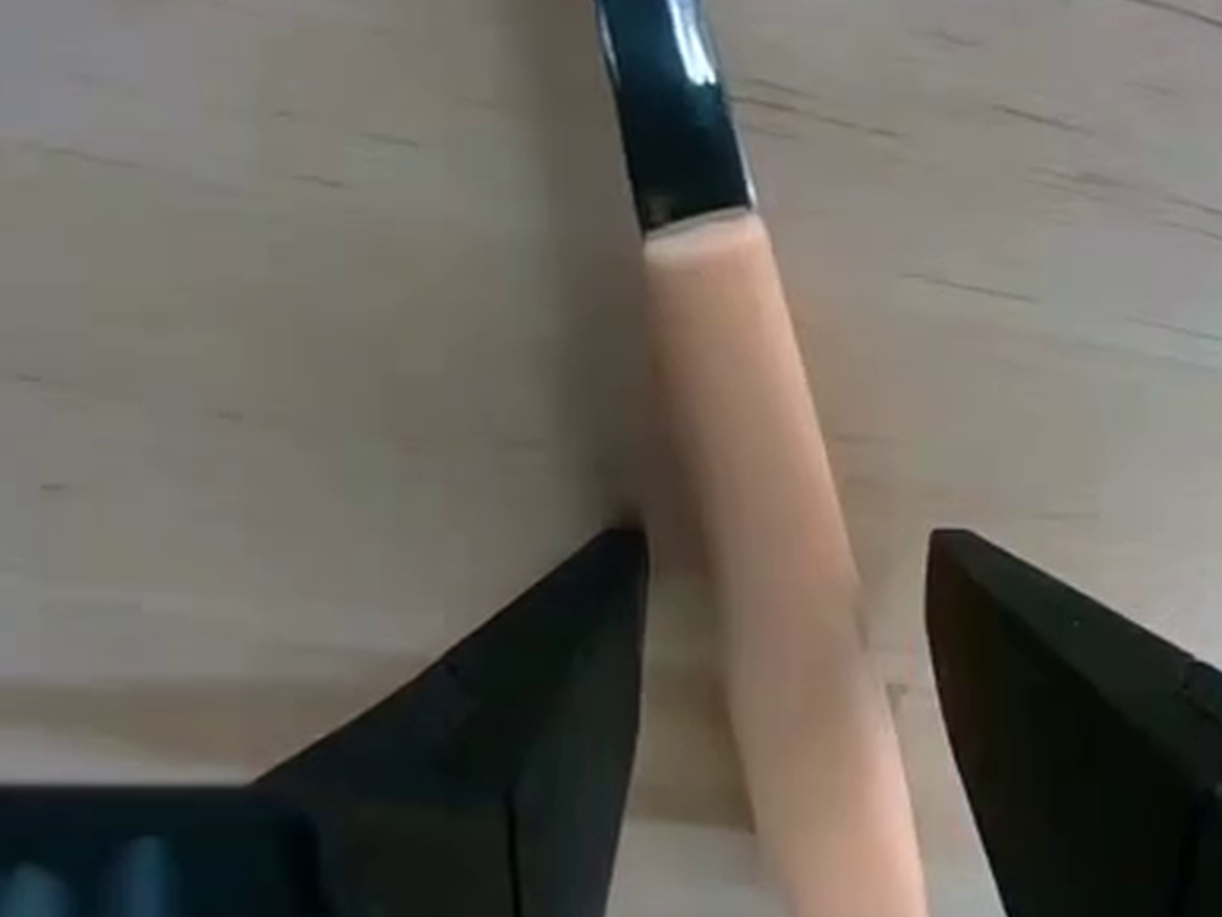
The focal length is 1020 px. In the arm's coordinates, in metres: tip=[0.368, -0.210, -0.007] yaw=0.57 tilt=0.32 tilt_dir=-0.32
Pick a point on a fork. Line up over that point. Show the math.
Fork: pixel (744, 426)
Where the gripper would land: (797, 581)
Error right in the image ~ -0.005 m
Error up in the image ~ 0.021 m
Image right, in the arm's axes = (cos(yaw), sin(yaw)) = (cos(0.57), sin(0.57)) = (0.842, 0.540)
Image up, in the arm's axes = (-sin(yaw), cos(yaw)) = (-0.540, 0.842)
Move = error right * image right + error up * image up = -0.005 * (0.842, 0.540) + 0.021 * (-0.540, 0.842) = (-0.016, 0.015) m
Goal = tip + move = (0.368, -0.210) + (-0.016, 0.015) = (0.352, -0.195) m
Length of the move = sqrt((-0.016)**2 + 0.015**2) = 0.022 m
Lined up to begin with (within 0.02 m)? 0.022 >= 0.02, so no
